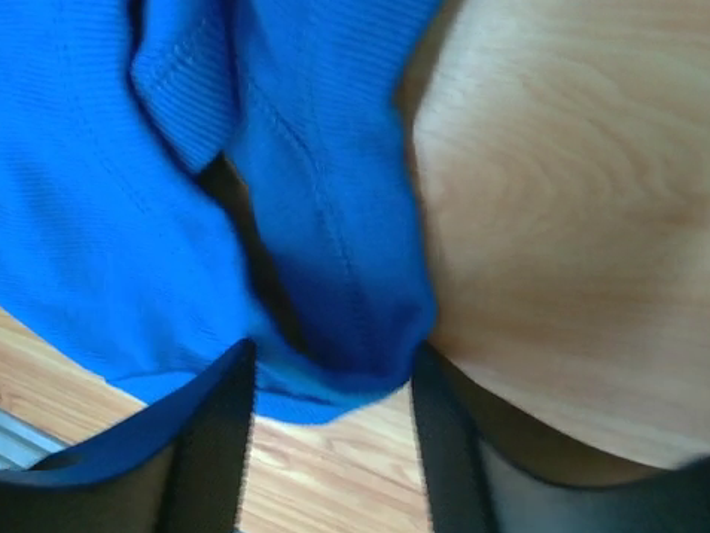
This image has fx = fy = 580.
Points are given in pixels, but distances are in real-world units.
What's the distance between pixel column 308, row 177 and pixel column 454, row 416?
2.3 inches

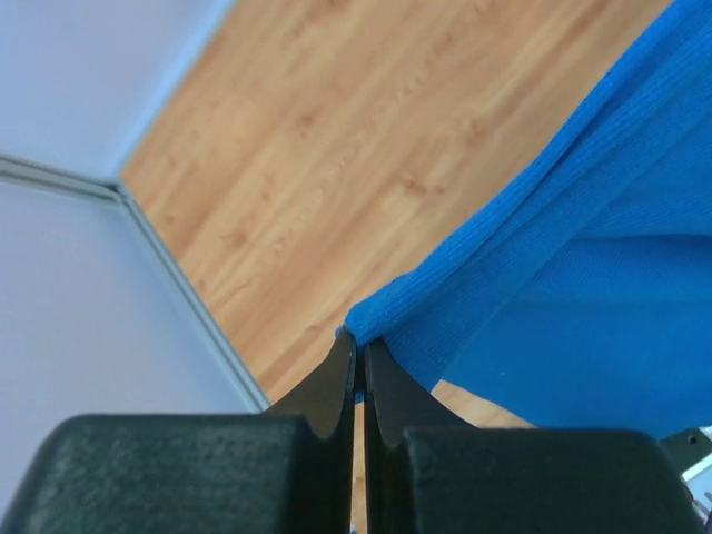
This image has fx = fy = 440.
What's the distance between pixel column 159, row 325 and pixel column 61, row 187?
11.5 inches

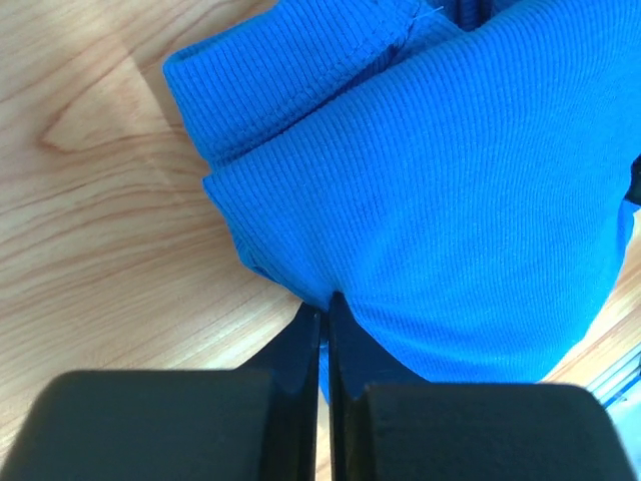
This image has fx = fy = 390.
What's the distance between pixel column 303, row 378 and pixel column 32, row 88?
3.4 inches

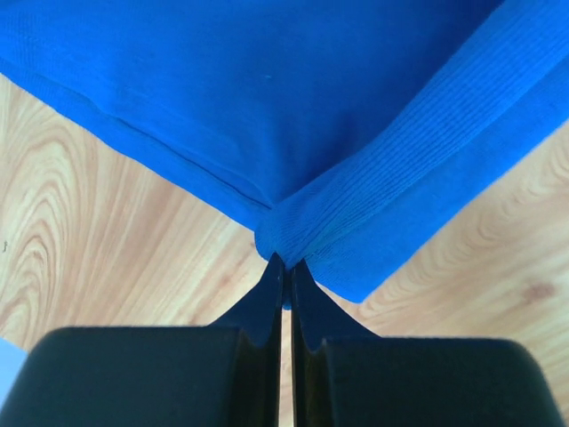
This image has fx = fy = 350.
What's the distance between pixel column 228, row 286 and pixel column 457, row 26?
7.3 inches

